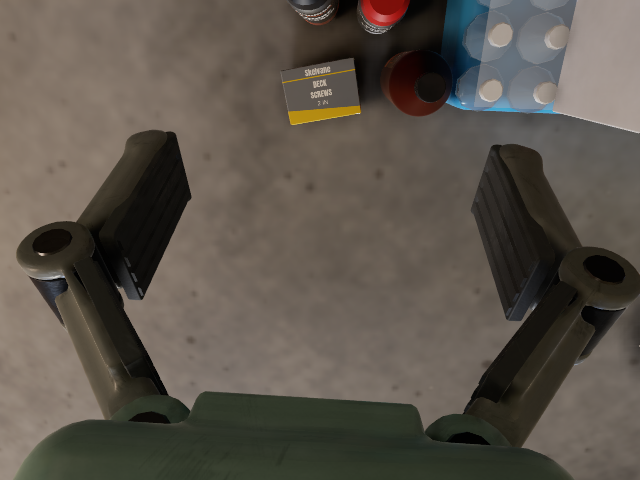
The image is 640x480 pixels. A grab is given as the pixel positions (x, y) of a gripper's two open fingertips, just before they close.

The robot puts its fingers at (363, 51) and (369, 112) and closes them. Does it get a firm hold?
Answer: No

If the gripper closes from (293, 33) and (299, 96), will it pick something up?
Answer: No

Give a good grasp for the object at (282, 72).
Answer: [[317, 60], [327, 120]]

